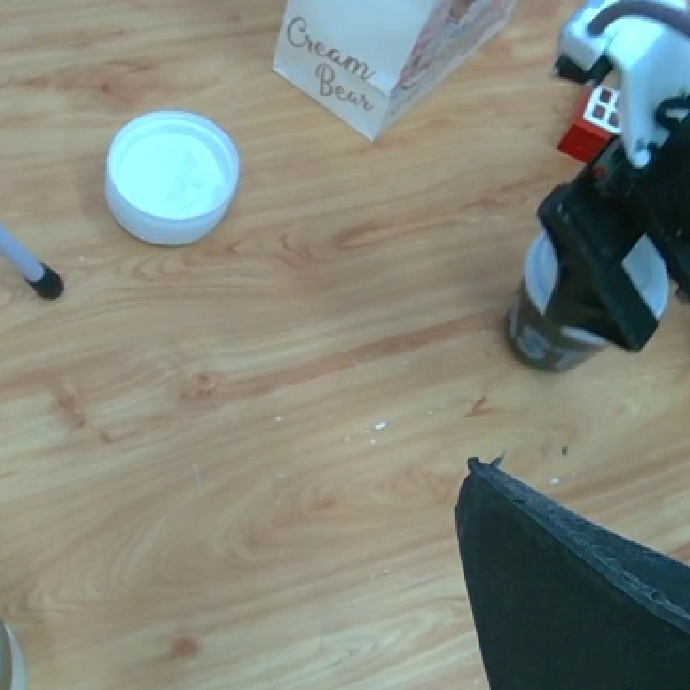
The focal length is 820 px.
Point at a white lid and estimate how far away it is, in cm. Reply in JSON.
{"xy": [173, 155], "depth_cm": 58.1}
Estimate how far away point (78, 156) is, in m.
0.627
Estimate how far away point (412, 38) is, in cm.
57.3
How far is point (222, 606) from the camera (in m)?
0.494
